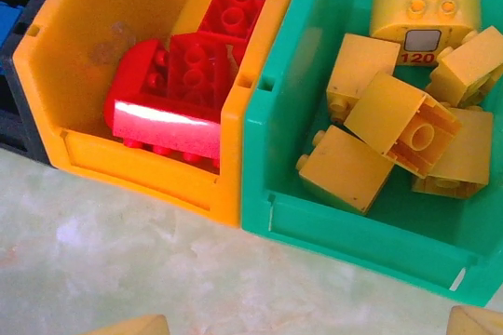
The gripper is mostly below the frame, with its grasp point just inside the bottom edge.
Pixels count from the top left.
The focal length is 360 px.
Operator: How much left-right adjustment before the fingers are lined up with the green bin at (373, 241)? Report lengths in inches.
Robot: Should be 1.2 in right.
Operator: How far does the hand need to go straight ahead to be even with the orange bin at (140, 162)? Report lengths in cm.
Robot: Estimated 10.7 cm.
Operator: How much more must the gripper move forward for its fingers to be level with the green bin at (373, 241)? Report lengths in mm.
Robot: The green bin at (373, 241) is 70 mm ahead.
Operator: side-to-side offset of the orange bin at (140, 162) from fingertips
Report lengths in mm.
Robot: Close to 85 mm left.
